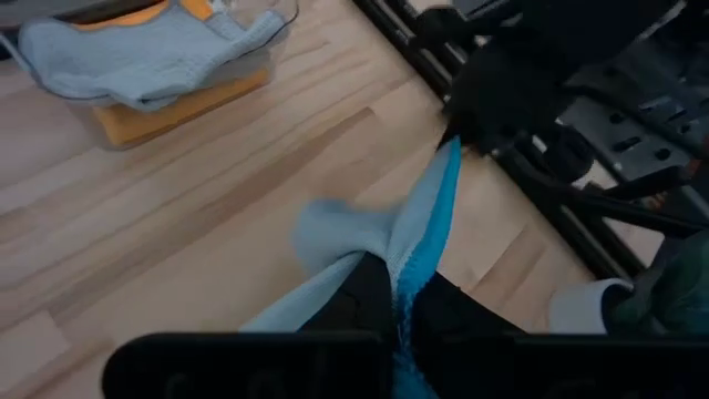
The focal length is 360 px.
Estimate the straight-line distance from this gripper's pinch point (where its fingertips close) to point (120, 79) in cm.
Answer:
30.1

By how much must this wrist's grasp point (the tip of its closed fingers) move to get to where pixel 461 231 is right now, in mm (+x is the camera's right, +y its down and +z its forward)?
(132, 20, 379)

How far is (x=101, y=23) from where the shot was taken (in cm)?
39.3

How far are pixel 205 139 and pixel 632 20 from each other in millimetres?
394

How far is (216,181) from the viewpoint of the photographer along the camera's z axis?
40.2 centimetres

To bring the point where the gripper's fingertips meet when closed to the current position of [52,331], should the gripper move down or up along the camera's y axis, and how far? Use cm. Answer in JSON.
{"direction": "down", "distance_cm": 9.3}

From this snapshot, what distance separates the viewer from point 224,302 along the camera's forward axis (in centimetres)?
36.2

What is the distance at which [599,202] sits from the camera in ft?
1.559

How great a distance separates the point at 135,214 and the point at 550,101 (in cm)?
38.7

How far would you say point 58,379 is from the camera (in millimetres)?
299

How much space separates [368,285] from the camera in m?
0.076

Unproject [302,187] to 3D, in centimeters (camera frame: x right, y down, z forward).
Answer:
(-6.5, -1.8, 43.4)

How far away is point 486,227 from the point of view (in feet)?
1.655

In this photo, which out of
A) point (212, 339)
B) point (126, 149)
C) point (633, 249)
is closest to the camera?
point (212, 339)

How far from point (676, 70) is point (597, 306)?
2211 mm

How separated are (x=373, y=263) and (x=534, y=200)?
0.525 metres

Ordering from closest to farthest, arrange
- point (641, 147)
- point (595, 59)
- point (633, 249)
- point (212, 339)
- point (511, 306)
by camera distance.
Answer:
point (212, 339)
point (595, 59)
point (511, 306)
point (633, 249)
point (641, 147)

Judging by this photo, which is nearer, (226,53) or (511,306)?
(226,53)

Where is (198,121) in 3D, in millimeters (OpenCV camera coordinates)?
(-186, -96, 420)

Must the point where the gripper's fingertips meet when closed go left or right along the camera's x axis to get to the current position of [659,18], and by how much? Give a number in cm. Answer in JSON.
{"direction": "right", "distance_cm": 13.3}

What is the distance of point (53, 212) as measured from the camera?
0.340m

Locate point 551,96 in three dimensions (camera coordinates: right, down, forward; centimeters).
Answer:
(13.5, -7.3, 24.7)

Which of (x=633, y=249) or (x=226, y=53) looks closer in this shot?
(x=226, y=53)

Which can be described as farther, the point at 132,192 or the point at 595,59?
the point at 132,192

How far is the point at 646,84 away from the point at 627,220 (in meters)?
2.176

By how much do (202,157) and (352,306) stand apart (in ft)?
1.273

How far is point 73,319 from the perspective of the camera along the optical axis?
1.036 ft
